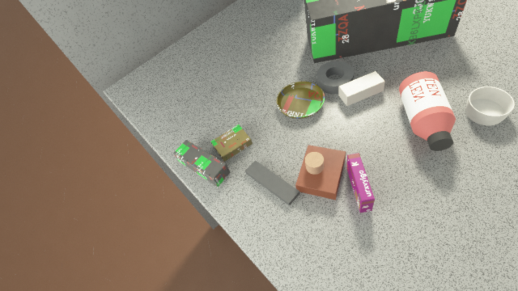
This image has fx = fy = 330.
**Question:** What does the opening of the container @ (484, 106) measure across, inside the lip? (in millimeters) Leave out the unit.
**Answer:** 55

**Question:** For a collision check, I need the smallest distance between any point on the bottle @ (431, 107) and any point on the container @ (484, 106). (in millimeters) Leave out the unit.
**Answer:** 32

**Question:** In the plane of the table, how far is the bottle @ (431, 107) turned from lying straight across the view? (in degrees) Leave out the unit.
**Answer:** 90

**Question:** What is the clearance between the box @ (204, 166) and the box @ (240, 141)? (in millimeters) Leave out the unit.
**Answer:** 9

